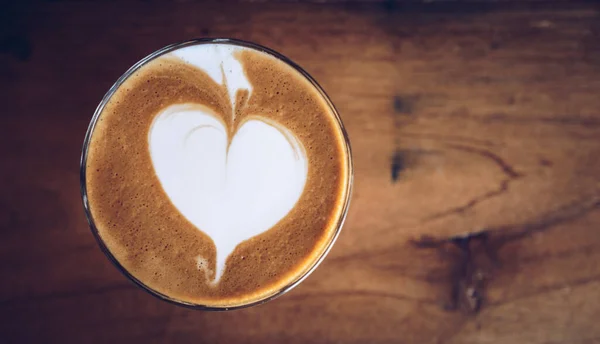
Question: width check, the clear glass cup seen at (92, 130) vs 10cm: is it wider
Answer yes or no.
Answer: no

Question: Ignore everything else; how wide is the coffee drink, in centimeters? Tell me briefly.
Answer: A gripper closing on the coffee drink needs an opening of about 8.3cm.

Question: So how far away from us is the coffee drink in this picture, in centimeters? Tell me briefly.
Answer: The estimated depth of the coffee drink from the camera is 26.8cm.

